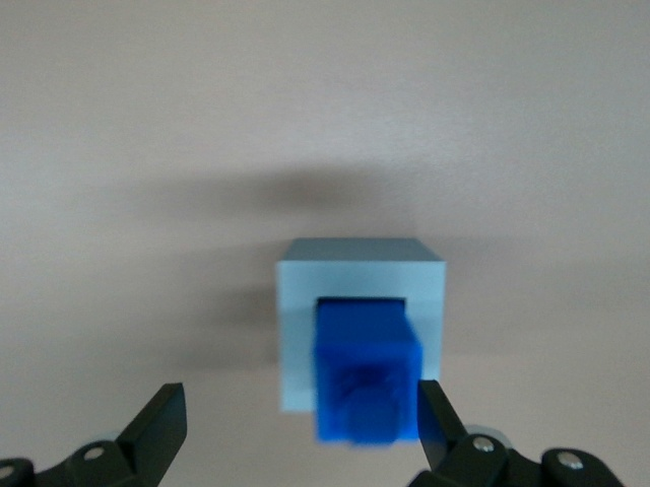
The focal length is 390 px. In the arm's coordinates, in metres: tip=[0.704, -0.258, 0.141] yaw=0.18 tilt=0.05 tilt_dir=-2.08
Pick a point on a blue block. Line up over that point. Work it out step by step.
Blue block: at (366, 378)
Where the gripper would land: (308, 361)
Gap right in the image ≈ 0.025 m
Gap up in the image ≈ -0.009 m
Image right, in the arm's axes = (cos(yaw), sin(yaw)) = (cos(0.18), sin(0.18)) = (0.984, 0.179)
Image up, in the arm's axes = (-sin(yaw), cos(yaw)) = (-0.179, 0.984)
Move = gap right × image right + gap up × image up = 0.025 × (0.984, 0.179) + (-0.009) × (-0.179, 0.984) = (0.026, -0.004) m
Target = tip + move = (0.704, -0.258) + (0.026, -0.004) = (0.730, -0.262) m
Distance to move = √(0.026² + (-0.004)²) = 0.026 m
Already lined up (within 0.02 m)? 0.026 ≥ 0.02, so no
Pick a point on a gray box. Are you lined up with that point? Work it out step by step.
Gray box: at (358, 266)
Where the gripper would land: (308, 361)
Gap right in the image ≈ 0.024 m
Gap up in the image ≈ 0.030 m
Image right, in the arm's axes = (cos(yaw), sin(yaw)) = (cos(0.18), sin(0.18)) = (0.984, 0.179)
Image up, in the arm's axes = (-sin(yaw), cos(yaw)) = (-0.179, 0.984)
Move = gap right × image right + gap up × image up = 0.024 × (0.984, 0.179) + 0.030 × (-0.179, 0.984) = (0.018, 0.034) m
Target = tip + move = (0.704, -0.258) + (0.018, 0.034) = (0.722, -0.224) m
Distance to move = √(0.018² + 0.034²) = 0.038 m
Lined up (within 0.02 m)? 0.038 ≥ 0.02, so no
